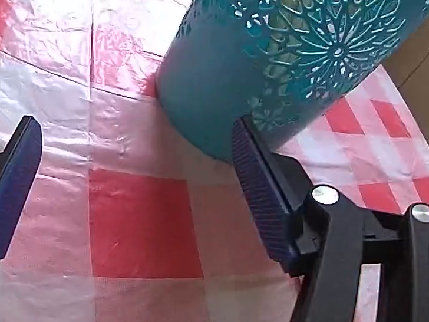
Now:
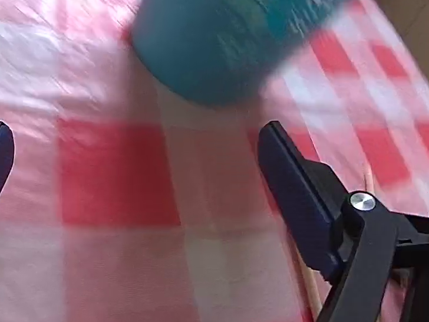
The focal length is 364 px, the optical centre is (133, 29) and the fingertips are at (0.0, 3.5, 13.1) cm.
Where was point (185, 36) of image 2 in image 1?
[215, 95]
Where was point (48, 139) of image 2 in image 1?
[77, 189]
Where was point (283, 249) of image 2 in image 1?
[292, 298]
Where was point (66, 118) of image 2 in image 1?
[95, 169]
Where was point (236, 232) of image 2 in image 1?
[251, 283]
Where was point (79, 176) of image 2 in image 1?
[108, 227]
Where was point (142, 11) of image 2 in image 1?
[170, 66]
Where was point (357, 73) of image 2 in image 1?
[363, 132]
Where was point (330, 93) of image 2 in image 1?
[338, 151]
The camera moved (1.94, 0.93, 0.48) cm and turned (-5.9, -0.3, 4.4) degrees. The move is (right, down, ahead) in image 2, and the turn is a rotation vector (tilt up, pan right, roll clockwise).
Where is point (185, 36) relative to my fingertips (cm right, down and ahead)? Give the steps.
In image 1: (215, 95)
Lens distortion: too large to triangulate
Depth ≈ 18.1 cm
Right of the camera = (x - centre x) * depth / focal length = (185 - 133) * 18.1 / 364 = 2.6 cm
Down from the camera = (y - centre y) * depth / focal length = (36 - 29) * 18.1 / 364 = 0.3 cm
From the fingertips = (right, down, depth) - fingertips = (2.6, 0.3, 18.1) - (0.0, 3.5, 13.1) = (2.6, -3.2, 5.0) cm
Between the fingers? no
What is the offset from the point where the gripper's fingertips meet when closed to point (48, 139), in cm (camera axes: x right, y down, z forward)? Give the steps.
In image 1: (77, 189)
Lens distortion: noticeable, but triangulation still works here
Without the rotation = (77, 189) rotated by (5.9, 0.3, -4.4) degrees = (92, 150)
Parallax in x = 92 - 48 = 44 px
Pixels from centre = 92 - 133 = -41 px
Depth = (focal length * move right - pixels from centre * move ahead) / parallax = (364 * 1.94 - (-41) * 0.48) / 44 = (706.16 - (-19.68)) / 44 = 725.84 / 44 = 16.5 cm
Right of the camera ≈ -4.1 cm
Down from the camera ≈ 5.3 cm
From the fingertips = (right, down, depth) - fingertips = (-4.1, 5.3, 16.5) - (0.0, 3.5, 13.1) = (-4.1, 1.8, 3.4) cm
Between the fingers? no
